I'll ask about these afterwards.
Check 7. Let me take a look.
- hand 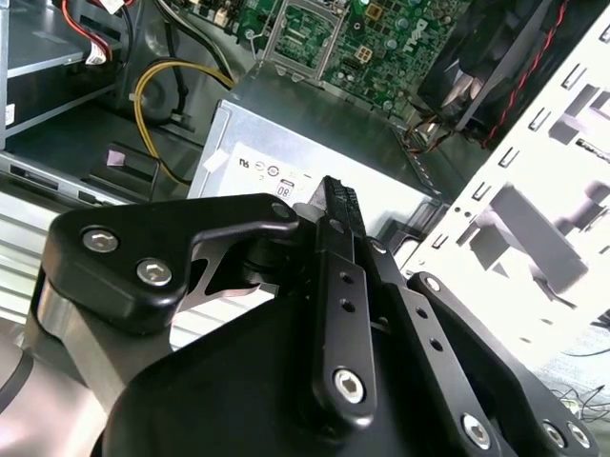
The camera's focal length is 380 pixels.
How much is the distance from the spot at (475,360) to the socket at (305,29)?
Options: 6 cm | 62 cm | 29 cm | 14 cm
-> 29 cm
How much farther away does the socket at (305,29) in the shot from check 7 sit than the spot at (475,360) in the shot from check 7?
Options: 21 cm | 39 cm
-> 21 cm
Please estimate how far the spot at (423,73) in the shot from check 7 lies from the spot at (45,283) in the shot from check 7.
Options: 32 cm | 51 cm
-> 32 cm
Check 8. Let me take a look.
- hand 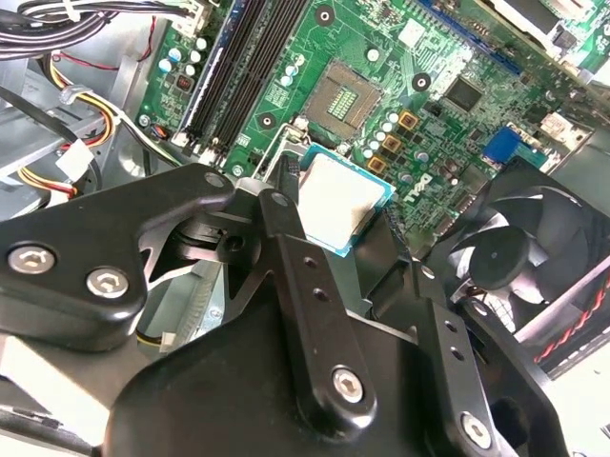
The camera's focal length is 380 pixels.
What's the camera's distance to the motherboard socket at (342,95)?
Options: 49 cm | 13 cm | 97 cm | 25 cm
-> 25 cm
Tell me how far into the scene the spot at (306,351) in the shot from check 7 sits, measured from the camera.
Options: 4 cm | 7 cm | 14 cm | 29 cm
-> 7 cm
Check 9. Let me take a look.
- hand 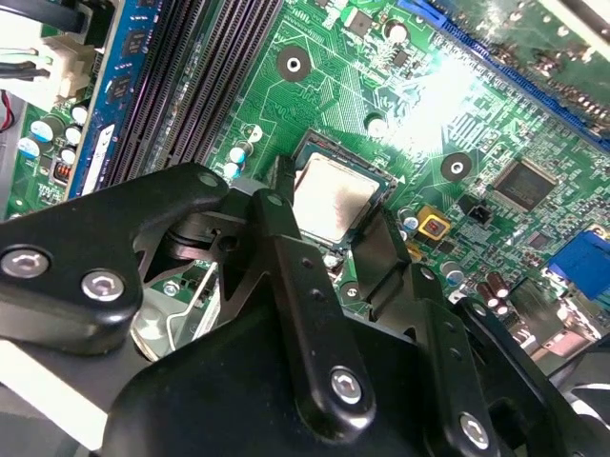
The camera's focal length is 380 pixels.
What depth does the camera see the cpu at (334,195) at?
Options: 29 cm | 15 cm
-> 15 cm
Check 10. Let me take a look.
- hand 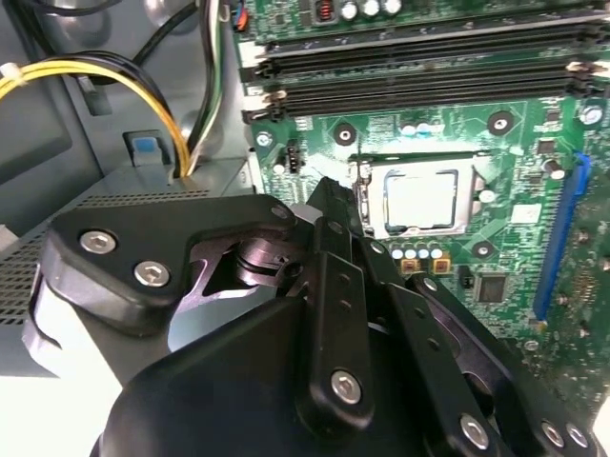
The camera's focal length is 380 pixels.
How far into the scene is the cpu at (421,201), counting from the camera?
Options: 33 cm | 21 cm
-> 21 cm
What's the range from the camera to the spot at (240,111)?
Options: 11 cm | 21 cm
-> 21 cm
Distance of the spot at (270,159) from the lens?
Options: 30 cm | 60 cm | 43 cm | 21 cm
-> 21 cm
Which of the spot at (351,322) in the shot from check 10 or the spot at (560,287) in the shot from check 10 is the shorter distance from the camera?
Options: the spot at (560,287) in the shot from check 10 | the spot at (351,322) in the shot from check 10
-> the spot at (351,322) in the shot from check 10
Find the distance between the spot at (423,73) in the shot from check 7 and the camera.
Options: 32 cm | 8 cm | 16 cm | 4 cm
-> 32 cm
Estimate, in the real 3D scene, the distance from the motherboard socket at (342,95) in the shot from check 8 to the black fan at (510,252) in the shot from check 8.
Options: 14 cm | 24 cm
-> 14 cm
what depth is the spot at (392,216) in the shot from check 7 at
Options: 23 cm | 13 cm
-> 23 cm
